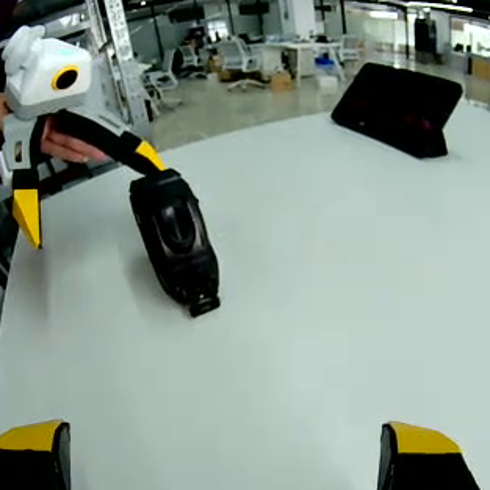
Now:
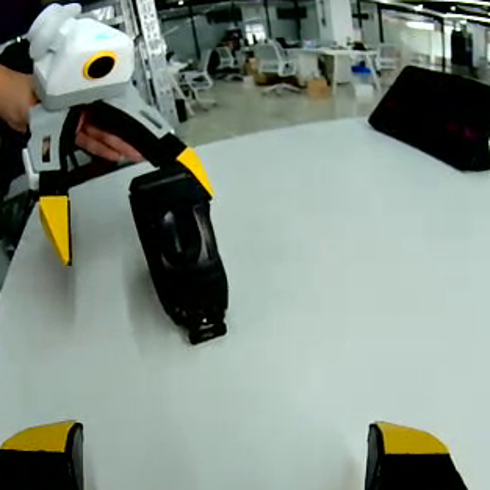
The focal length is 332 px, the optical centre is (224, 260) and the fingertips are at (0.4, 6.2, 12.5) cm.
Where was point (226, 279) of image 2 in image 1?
[216, 261]
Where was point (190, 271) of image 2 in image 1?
[187, 256]
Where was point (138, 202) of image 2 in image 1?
[137, 200]
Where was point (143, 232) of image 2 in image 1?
[142, 224]
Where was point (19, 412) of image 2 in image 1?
[38, 405]
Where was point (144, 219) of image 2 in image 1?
[144, 214]
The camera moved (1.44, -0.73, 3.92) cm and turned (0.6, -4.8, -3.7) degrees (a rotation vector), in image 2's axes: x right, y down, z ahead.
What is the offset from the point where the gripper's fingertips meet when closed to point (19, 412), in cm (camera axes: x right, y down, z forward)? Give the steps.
Same point in image 1: (38, 405)
Lens distortion: too large to triangulate
Depth by eye ≈ 16.9 cm
Right of the camera ≈ -13.3 cm
Down from the camera ≈ 9.8 cm
Offset = (right, down, depth) - fingertips = (-13.3, 9.8, 16.9) - (0.4, 6.2, 12.5) = (-13.7, 3.6, 4.4) cm
Between the fingers? no
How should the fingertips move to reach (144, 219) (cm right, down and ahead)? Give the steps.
Same point in image 1: (144, 214)
Lens distortion: small
With the camera's turn undone = (144, 214) rotated by (-0.6, 4.8, 3.7) degrees = (176, 214)
Disparity in x = 176 - 144 = 32 px
Pixels from centre = 176 - 224 = -48 px
Depth = (focal length · move right - pixels from centre · move ahead) / disparity = (332 · 1.44 - (-48) · 3.92) / 32 = (478.08 - (-188.16)) / 32 = 666.24 / 32 = 20.8 cm
Right of the camera = (x - centre x) · depth / focal length = (144 - 224) · 20.8 / 332 = -5.0 cm
Down from the camera = (y - centre y) · depth / focal length = (219 - 260) · 20.8 / 332 = -2.6 cm
Offset = (right, down, depth) - fingertips = (-5.0, -2.6, 20.8) - (0.4, 6.2, 12.5) = (-5.4, -8.8, 8.3) cm
Between the fingers? no
